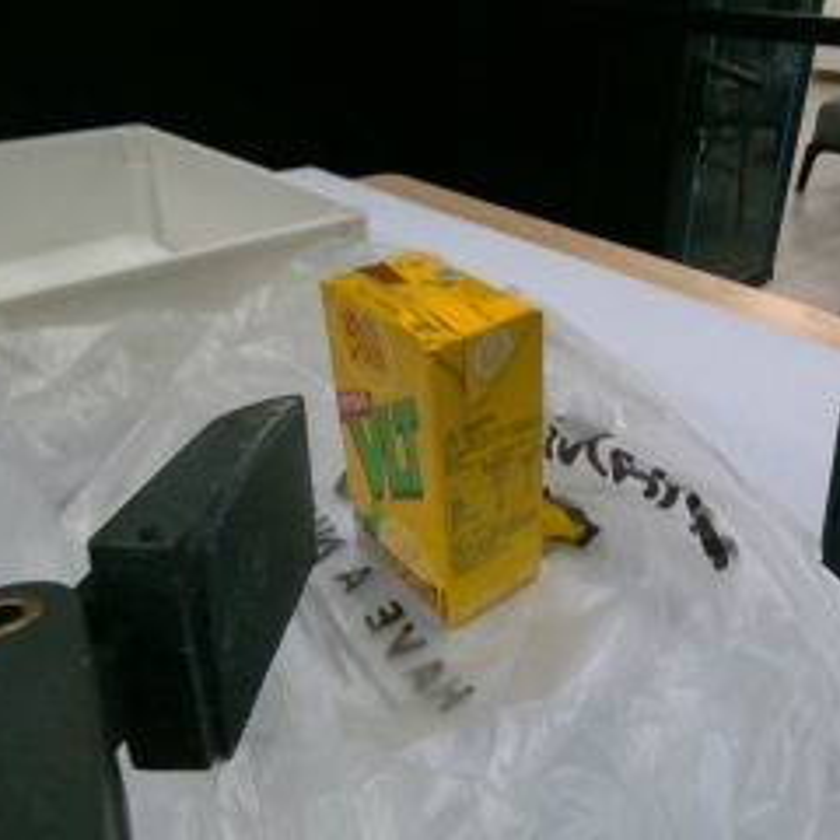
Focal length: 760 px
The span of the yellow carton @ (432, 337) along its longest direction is 11.9cm.
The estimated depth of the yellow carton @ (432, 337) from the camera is 20.7cm.
